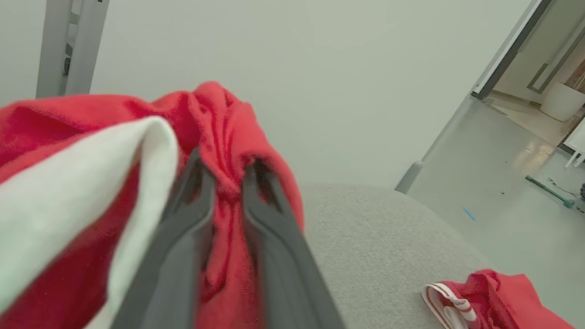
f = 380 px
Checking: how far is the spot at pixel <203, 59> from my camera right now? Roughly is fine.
Approximately 632 mm.
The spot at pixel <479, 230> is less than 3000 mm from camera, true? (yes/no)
yes
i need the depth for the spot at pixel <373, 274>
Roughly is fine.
Close to 418 mm.
